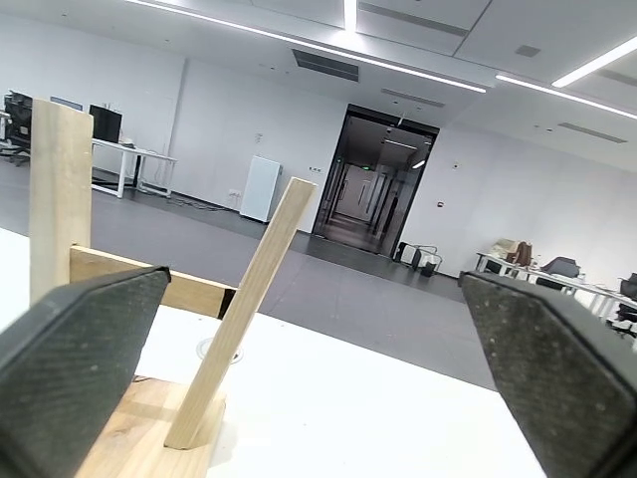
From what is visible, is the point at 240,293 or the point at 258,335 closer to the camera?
the point at 240,293

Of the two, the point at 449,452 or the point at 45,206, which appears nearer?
the point at 45,206

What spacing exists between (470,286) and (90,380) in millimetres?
94

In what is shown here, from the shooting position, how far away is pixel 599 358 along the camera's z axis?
0.161ft

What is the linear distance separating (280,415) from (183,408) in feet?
0.369

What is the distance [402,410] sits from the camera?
14.45 inches

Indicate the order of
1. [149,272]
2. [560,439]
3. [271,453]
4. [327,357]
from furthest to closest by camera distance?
[327,357]
[271,453]
[149,272]
[560,439]

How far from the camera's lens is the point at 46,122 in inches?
7.83

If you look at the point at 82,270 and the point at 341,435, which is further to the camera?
the point at 341,435

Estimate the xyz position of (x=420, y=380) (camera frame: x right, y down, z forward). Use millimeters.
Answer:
(154, 185, 449)

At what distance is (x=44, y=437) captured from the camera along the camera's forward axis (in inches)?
1.96

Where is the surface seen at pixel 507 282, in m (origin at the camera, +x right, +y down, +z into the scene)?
(0.046, 0.006, 0.073)

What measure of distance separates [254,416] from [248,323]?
13.0 centimetres

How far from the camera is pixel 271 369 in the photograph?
1.213 ft

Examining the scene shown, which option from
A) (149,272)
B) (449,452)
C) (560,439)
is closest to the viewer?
(560,439)

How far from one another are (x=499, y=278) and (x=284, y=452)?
0.262 m

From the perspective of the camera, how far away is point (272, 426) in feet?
0.945

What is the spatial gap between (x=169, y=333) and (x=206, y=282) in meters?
0.205

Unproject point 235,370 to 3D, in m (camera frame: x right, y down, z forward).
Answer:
(-0.094, 0.133, 0.349)

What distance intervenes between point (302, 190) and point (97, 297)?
160 millimetres

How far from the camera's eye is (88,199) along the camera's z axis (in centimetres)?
22.8

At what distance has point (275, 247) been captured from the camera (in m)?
0.211

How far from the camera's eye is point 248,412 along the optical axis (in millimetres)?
296
